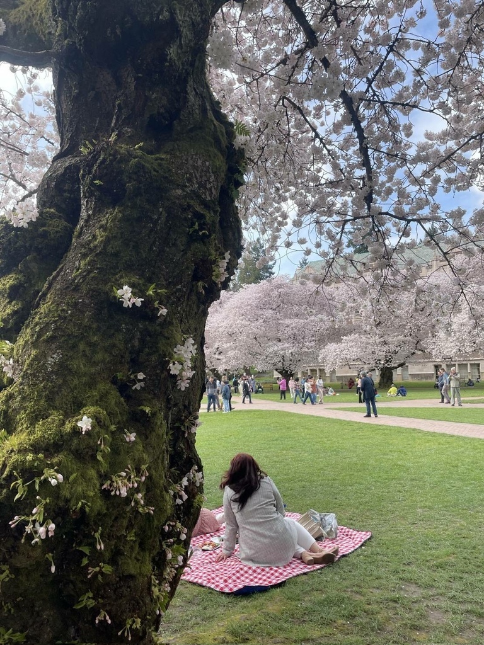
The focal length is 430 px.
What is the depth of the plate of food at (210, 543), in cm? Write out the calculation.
Opposite edges: (199, 547), (220, 542)
True size ≈ 22.8 cm
Size in pixels = √((220 - 199)² + (547 - 542)²) = 22 px
Depth = focal length · true size / size in pixels = 430 · 22.8 / 22 = 445.6 cm
